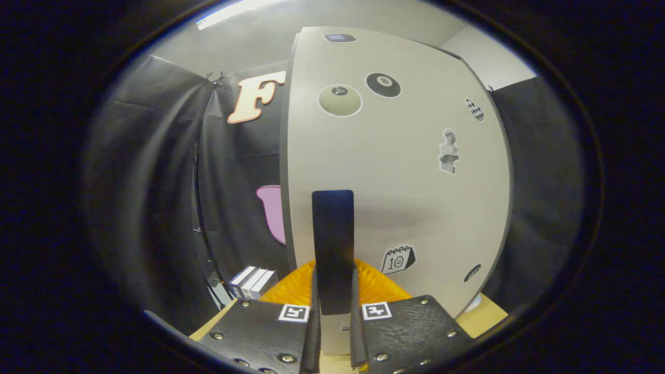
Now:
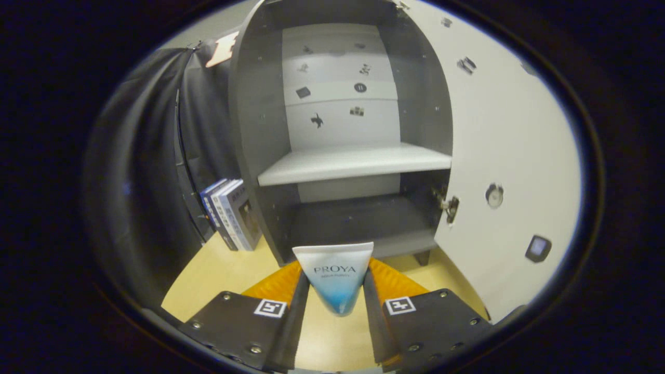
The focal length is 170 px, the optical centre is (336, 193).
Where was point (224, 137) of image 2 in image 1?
[248, 218]
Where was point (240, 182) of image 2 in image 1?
[270, 272]
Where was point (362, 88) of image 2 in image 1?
hidden
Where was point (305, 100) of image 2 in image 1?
hidden
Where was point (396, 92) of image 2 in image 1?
hidden
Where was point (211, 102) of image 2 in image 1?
[233, 173]
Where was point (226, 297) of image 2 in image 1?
on the gripper
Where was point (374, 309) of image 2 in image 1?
on the gripper
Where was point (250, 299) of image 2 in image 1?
on the gripper
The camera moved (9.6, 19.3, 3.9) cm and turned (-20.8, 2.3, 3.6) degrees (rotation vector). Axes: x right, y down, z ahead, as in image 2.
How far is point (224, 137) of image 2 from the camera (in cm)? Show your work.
Same point in image 1: (248, 218)
Lens distortion: too large to triangulate
Depth ~ 58.6 cm
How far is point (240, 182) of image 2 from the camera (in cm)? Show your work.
Same point in image 1: (270, 272)
Lens distortion: too large to triangulate
Depth ~ 53.1 cm
